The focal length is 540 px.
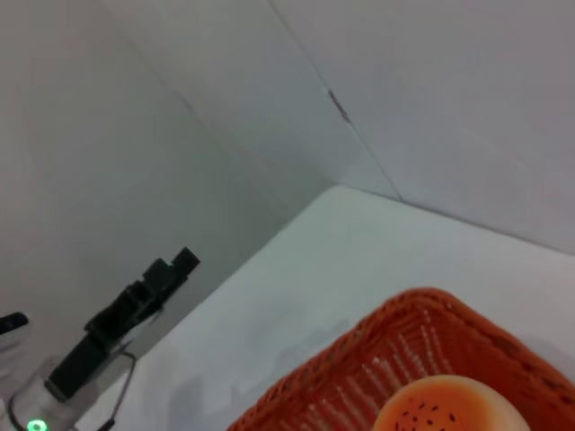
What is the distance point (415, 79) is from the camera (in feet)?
1.45

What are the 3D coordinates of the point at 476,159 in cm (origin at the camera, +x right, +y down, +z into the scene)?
(15.5, -4.9, 46.4)

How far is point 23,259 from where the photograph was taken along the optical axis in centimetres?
104.1

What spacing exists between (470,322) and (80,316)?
3.051ft

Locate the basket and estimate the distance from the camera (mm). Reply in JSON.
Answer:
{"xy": [358, 381], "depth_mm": 455}

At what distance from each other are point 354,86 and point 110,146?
0.68 m

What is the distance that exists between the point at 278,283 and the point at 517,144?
0.43 metres

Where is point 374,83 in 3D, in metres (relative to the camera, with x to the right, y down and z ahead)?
(0.075, -0.123, 0.506)

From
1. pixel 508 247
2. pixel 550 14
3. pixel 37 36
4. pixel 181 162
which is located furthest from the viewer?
pixel 181 162

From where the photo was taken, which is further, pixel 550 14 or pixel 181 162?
pixel 181 162

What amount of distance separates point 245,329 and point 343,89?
0.34 metres

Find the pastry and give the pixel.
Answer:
(446, 405)

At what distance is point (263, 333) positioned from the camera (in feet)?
2.24

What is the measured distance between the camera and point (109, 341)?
18.75 inches

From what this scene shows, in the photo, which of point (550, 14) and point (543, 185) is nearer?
point (550, 14)

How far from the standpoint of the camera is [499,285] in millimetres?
492

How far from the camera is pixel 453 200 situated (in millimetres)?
563

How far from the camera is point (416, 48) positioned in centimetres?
41.1

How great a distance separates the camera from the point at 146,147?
1.12 m
